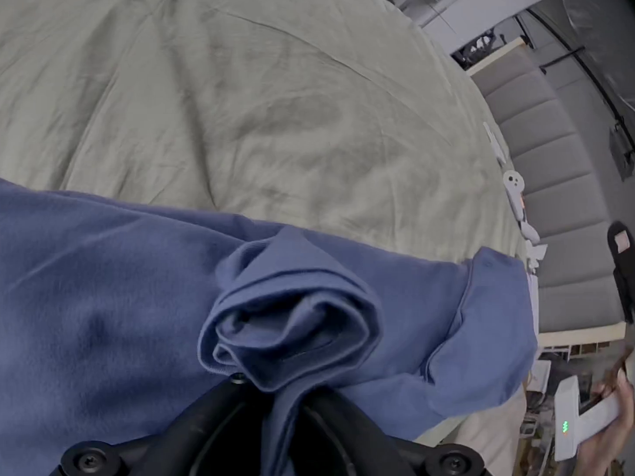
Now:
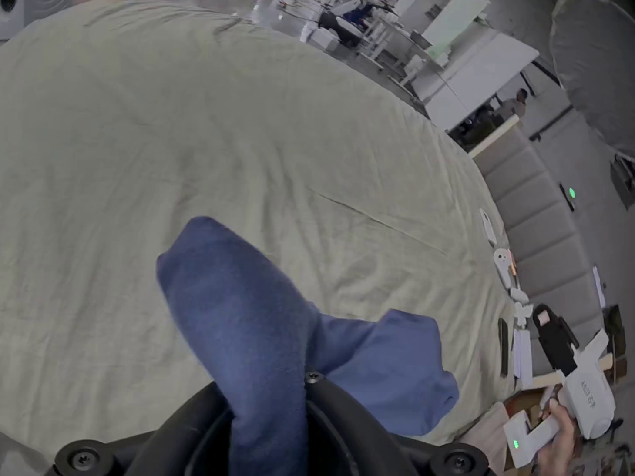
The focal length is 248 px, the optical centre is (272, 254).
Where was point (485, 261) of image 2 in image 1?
[495, 179]
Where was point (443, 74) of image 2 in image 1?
[435, 6]
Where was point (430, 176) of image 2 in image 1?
[423, 62]
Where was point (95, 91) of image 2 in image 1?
out of view
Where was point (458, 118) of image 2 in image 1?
[452, 48]
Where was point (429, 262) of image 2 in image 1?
[434, 146]
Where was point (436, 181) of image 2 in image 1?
[430, 70]
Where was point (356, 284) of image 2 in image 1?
[299, 135]
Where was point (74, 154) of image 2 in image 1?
out of view
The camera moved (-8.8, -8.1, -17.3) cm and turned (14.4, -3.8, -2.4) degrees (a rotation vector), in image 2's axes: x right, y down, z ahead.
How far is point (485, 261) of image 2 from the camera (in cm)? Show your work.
Match in image 1: (495, 179)
Lens distortion: too large to triangulate
Depth ~ 60.4 cm
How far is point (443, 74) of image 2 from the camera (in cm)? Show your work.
Match in image 1: (435, 6)
Lens distortion: too large to triangulate
Depth ~ 234.1 cm
